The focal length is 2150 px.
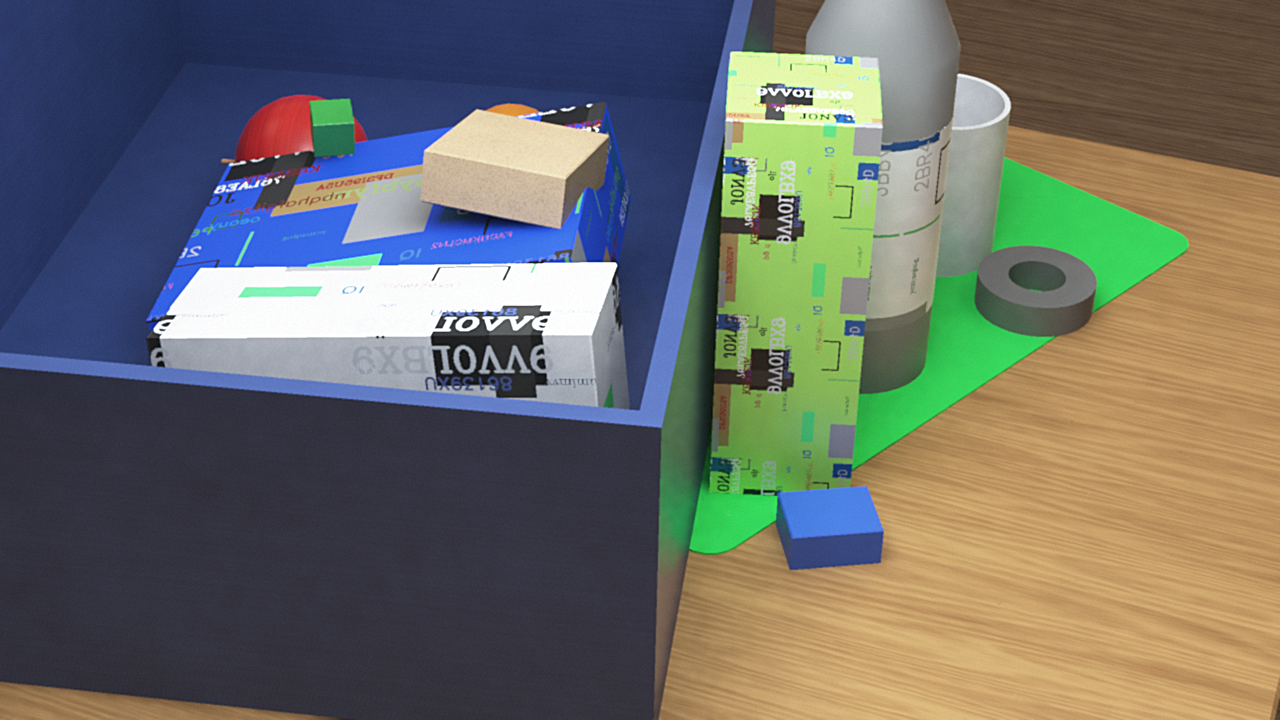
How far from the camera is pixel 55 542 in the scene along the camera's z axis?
2.916ft

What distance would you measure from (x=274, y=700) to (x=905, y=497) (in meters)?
0.329

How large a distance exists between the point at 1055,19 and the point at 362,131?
2396 mm

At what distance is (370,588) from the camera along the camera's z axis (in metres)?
0.880

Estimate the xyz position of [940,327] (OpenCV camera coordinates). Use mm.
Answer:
(166, -18, 1186)

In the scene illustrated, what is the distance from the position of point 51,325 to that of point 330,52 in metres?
0.328

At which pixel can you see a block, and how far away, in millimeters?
[332, 127], 1120 millimeters

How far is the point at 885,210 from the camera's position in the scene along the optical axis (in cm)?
106.9

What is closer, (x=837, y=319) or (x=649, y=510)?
(x=649, y=510)

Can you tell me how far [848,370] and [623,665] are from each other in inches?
8.06

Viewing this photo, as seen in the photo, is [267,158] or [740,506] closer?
[740,506]

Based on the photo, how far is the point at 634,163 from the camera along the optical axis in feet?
4.357

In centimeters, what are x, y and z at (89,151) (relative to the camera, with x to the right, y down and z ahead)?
(-32.6, -12.4, 127.1)

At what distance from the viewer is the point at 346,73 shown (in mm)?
1421

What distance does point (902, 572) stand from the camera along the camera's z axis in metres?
1.013

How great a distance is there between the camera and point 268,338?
0.898 metres

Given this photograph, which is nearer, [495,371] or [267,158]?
[495,371]

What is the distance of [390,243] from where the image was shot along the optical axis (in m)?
1.041
